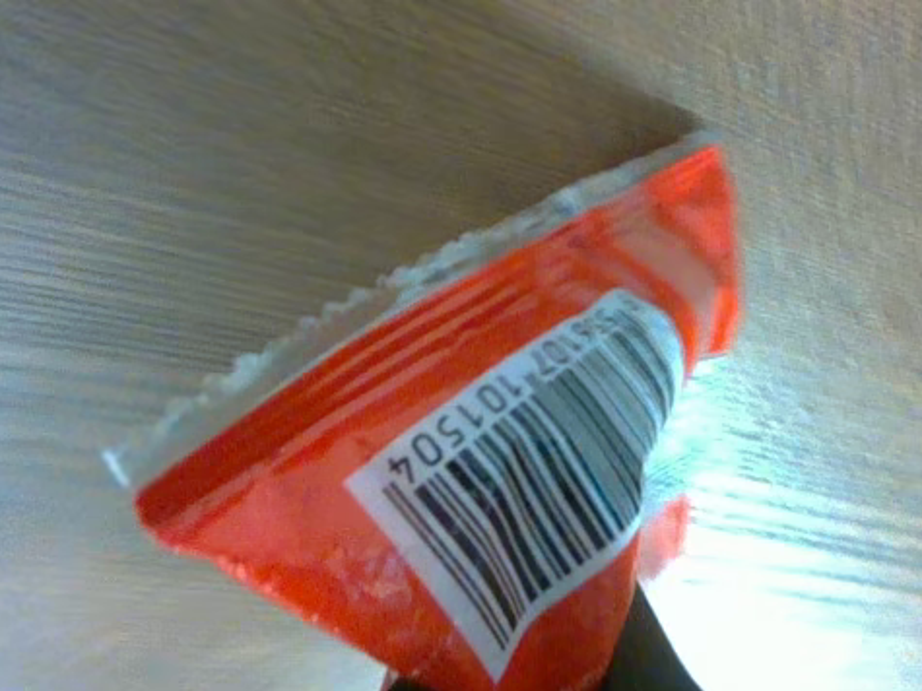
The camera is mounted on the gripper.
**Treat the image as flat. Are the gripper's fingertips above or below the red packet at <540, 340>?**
below

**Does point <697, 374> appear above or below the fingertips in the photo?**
above

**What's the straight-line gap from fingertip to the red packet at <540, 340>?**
approx 36mm

